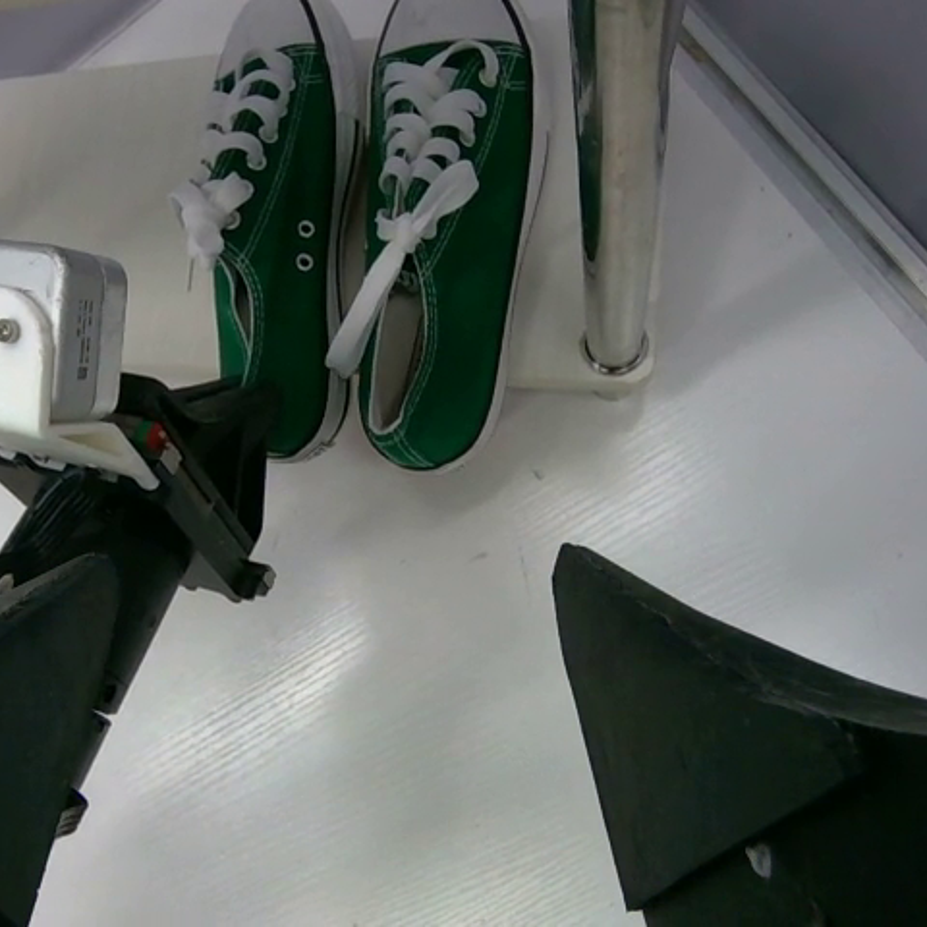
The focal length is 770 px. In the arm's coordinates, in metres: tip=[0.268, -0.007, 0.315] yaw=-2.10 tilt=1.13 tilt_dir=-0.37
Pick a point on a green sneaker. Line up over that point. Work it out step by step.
Green sneaker: pixel (263, 211)
Going straight down, the gripper lands at: (520, 618)
Offset right in the image ≈ -0.087 m
Offset up in the image ≈ 0.180 m
Image right, in the arm's axes = (cos(yaw), sin(yaw)) = (cos(-2.10), sin(-2.10)) = (-0.505, -0.863)
Image up, in the arm's axes = (-sin(yaw), cos(yaw)) = (0.863, -0.505)
Move = offset right × image right + offset up × image up = -0.087 × (-0.505, -0.863) + 0.180 × (0.863, -0.505) = (0.199, -0.016) m
Goal = tip + move = (0.268, -0.007) + (0.199, -0.016) = (0.467, -0.023) m
Length of the move = √(0.199² + (-0.016)²) = 0.200 m
Lined up before moving (within 0.02 m)? 0.200 ≥ 0.02, so no
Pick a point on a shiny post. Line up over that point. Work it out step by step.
Shiny post: pixel (622, 39)
Going straight down, the gripper lands at: (520, 618)
Offset right in the image ≈ 0.064 m
Offset up in the image ≈ 0.111 m
Image right, in the arm's axes = (cos(yaw), sin(yaw)) = (cos(-2.10), sin(-2.10)) = (-0.505, -0.863)
Image up, in the arm's axes = (-sin(yaw), cos(yaw)) = (0.863, -0.505)
Move = offset right × image right + offset up × image up = 0.064 × (-0.505, -0.863) + 0.111 × (0.863, -0.505) = (0.063, -0.111) m
Goal = tip + move = (0.268, -0.007) + (0.063, -0.111) = (0.331, -0.118) m
Length of the move = √(0.063² + (-0.111)²) = 0.128 m
Lined up before moving (within 0.02 m)? 0.128 ≥ 0.02, so no
